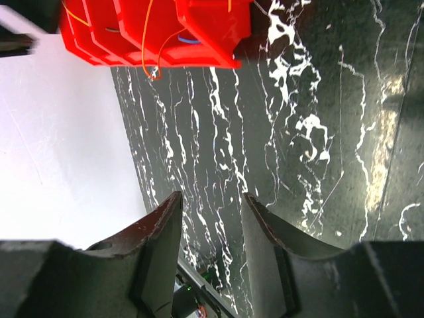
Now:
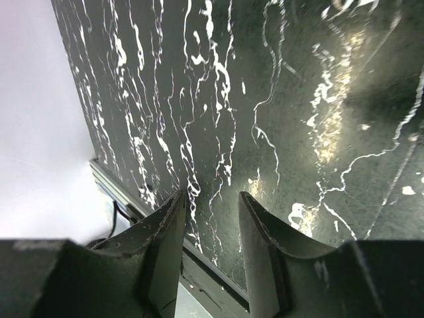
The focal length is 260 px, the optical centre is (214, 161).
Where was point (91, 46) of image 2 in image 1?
[147, 140]
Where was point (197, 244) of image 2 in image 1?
[232, 304]
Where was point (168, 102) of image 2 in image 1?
[204, 190]
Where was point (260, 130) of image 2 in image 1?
hidden
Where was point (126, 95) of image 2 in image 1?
[173, 178]
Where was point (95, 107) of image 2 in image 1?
[148, 181]
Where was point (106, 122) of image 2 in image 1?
[157, 194]
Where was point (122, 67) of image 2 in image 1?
[170, 159]
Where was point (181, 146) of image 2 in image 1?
[216, 223]
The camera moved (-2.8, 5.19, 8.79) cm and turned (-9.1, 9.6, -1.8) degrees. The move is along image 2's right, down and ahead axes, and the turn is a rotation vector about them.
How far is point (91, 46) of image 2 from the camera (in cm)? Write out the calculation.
Same point in image 1: (147, 140)
Lens distortion: small
With the camera's turn undone = (147, 140) rotated by (9.1, -9.6, 1.8) degrees = (97, 92)
Shift in y = 92 - 46 = 46 px
Pixels from centre = 92 - 161 = -69 px
Depth = (focal length · move down - pixels from centre · move ahead) / shift = (260 · 5.19 - (-69) · 8.79) / 46 = (1349.4 - (-606.51)) / 46 = 1955.91 / 46 = 42.5 cm
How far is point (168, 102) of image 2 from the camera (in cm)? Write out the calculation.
Same point in image 1: (204, 190)
Lens distortion: small
With the camera's turn undone = (204, 190) rotated by (9.1, -9.6, 1.8) degrees = (159, 148)
Shift in y = 148 - 102 = 46 px
Pixels from centre = 148 - 161 = -13 px
Depth = (focal length · move down - pixels from centre · move ahead) / shift = (260 · 5.19 - (-13) · 8.79) / 46 = (1349.4 - (-114.27)) / 46 = 1463.67 / 46 = 31.8 cm
